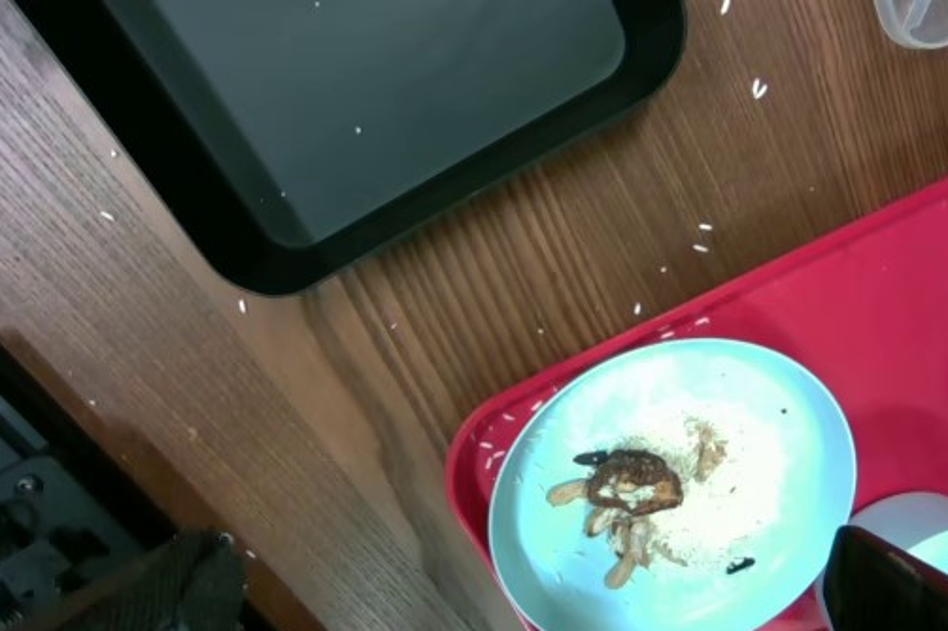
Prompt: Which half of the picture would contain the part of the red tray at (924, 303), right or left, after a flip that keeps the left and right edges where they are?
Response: right

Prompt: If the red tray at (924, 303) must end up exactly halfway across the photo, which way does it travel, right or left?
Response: left

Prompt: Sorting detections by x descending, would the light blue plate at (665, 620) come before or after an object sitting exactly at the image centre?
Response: before

